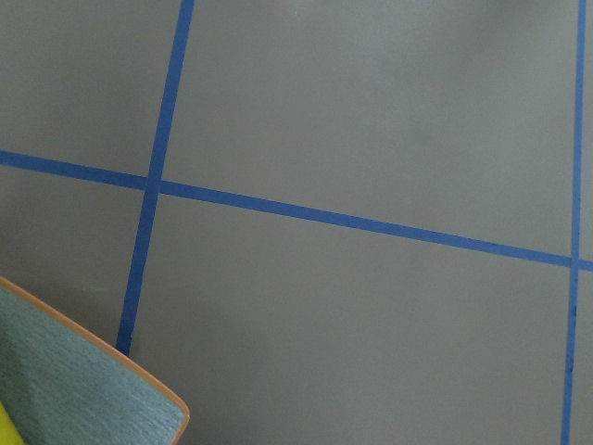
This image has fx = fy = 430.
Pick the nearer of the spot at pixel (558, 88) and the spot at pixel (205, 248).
the spot at pixel (205, 248)
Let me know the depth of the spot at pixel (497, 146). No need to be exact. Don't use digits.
sixteen inches
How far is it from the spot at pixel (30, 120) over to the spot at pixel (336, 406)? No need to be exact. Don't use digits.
thirteen inches
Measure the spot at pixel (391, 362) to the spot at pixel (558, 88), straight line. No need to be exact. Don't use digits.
thirteen inches
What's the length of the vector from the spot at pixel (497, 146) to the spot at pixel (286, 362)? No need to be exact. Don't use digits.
eleven inches
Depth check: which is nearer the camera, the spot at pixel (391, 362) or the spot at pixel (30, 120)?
the spot at pixel (30, 120)
